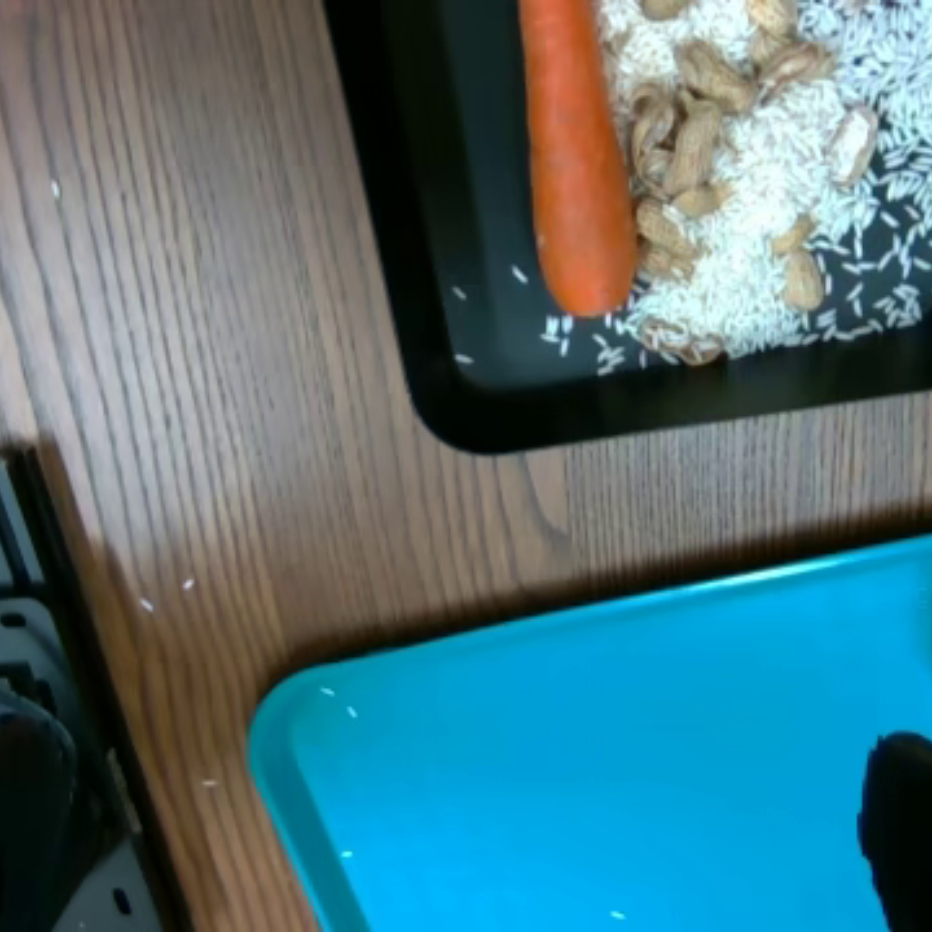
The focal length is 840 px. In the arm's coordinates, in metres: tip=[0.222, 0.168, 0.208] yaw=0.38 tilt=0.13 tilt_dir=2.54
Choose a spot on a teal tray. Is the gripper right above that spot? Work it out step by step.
Teal tray: at (581, 767)
Where the gripper would land: (509, 357)
Gap right in the image ≈ 0.034 m
Gap up in the image ≈ -0.174 m
Image right, in the arm's axes = (cos(yaw), sin(yaw)) = (cos(0.38), sin(0.38)) = (0.929, 0.371)
Image up, in the arm's axes = (-sin(yaw), cos(yaw)) = (-0.371, 0.929)
Move = gap right × image right + gap up × image up = 0.034 × (0.929, 0.371) + (-0.174) × (-0.371, 0.929) = (0.096, -0.149) m
New position = tip + move = (0.222, 0.168) + (0.096, -0.149) = (0.318, 0.019) m
Distance to move = √(0.096² + (-0.149)²) = 0.177 m
Lined up (within 0.02 m)? 0.177 ≥ 0.02, so no
